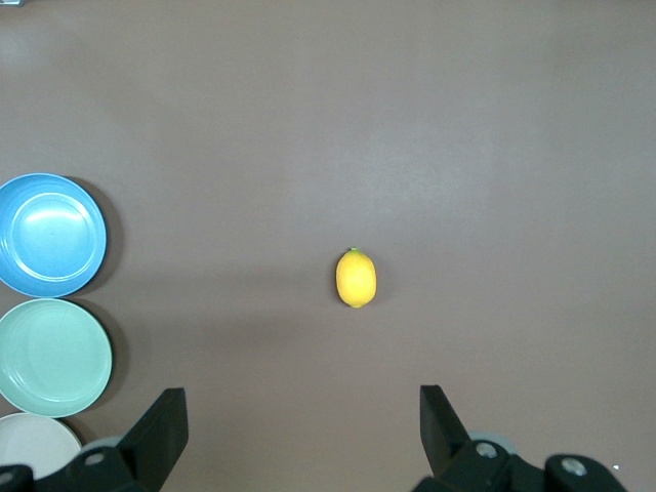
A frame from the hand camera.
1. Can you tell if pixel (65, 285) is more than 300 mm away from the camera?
Yes.
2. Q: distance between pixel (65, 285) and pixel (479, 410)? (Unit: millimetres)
717 mm.
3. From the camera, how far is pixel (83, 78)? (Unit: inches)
24.7 in.
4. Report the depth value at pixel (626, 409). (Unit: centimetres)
66.5 cm.
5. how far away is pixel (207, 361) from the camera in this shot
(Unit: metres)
0.662 m.
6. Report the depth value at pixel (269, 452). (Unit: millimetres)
674 mm.
